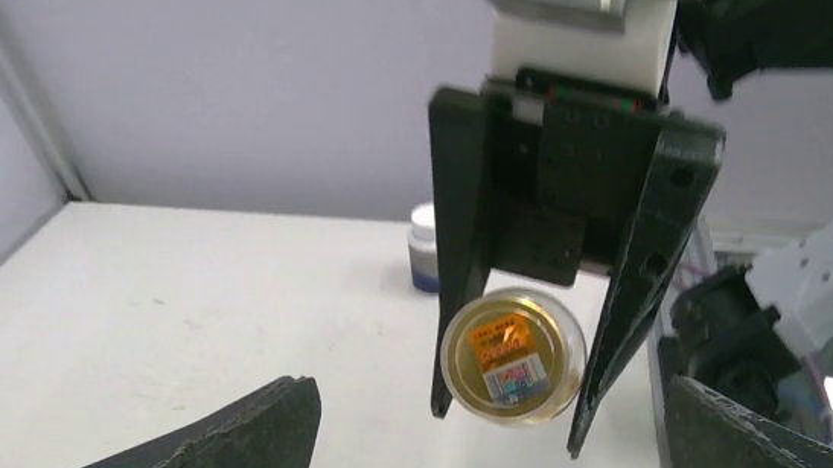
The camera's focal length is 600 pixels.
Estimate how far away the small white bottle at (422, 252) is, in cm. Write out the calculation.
Real size ≈ 8.8 cm
Edge pixels: (420, 206), (425, 292)
Size in the image = √((425 − 420)² + (292 − 206)²) = 86 px
Distance from the camera = focal length × real size / size in the image = 600 × 8.8 / 86 = 61.4 cm
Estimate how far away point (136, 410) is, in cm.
51.5
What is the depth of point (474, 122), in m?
0.20
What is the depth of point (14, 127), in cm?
69.0
